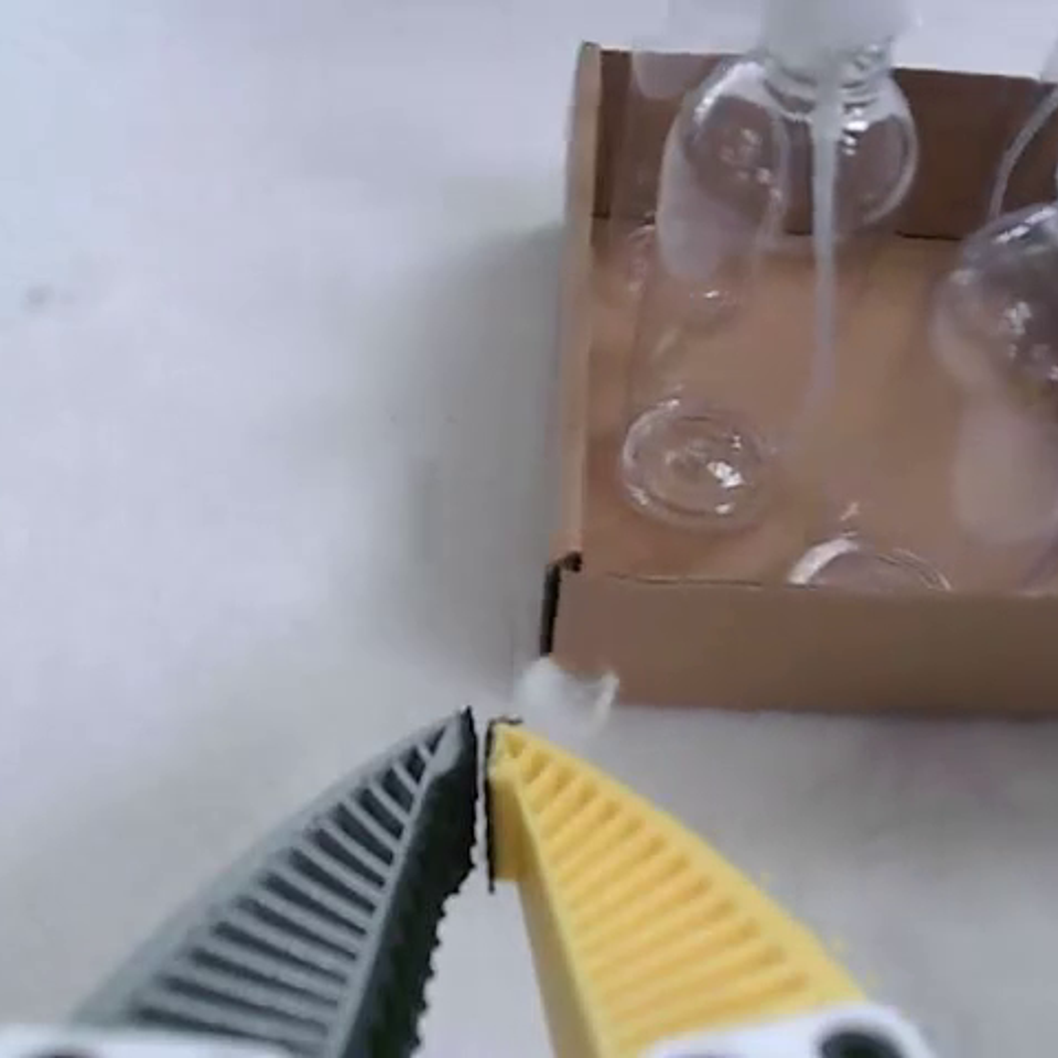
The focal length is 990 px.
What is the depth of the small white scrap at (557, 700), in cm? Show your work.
Actual size ≈ 2.5 cm
Edges: (514, 690), (610, 714)
Apparent size = √((610 − 514)² + (714 − 690)²) = 99 px
Depth = focal length × actual size / apparent size = 990 × 2.5 / 99 = 25.0 cm
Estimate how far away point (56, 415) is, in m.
0.294
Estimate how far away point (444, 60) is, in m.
0.396
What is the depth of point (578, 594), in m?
0.212
